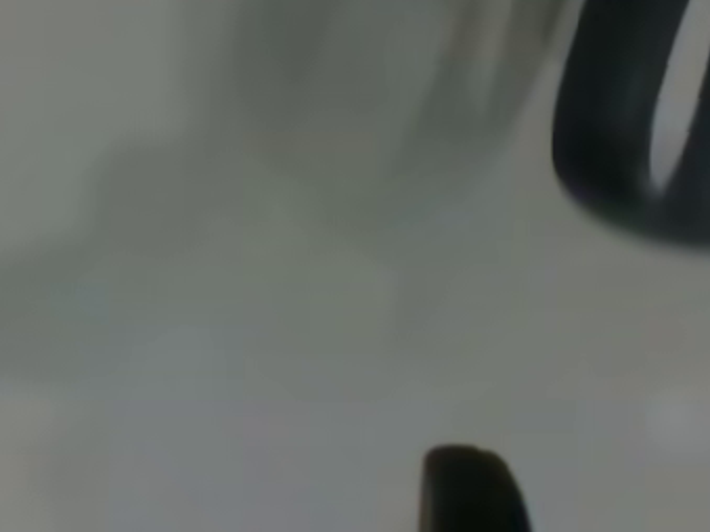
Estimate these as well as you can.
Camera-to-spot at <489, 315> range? It's 25.1 cm away.
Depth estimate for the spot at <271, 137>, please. I'd say 23.7 cm.
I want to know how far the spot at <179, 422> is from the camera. Somewhere near 25.4 cm.
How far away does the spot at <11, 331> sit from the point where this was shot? It's 24.5 cm away.
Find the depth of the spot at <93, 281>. The spot at <93, 281> sits about 24.3 cm away.
